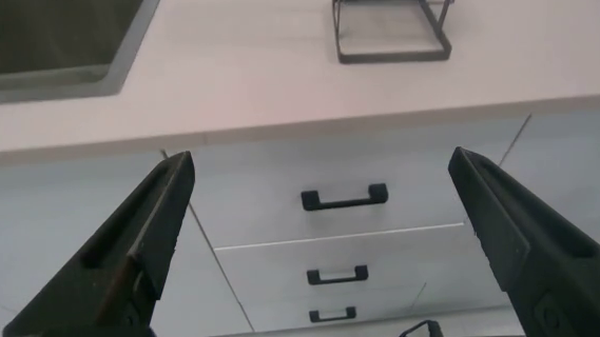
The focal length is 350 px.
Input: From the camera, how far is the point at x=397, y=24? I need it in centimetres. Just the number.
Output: 36.2
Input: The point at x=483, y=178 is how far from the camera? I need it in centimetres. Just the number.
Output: 10.7
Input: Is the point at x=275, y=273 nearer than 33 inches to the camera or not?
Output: Yes
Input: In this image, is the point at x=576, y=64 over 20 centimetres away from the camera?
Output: Yes
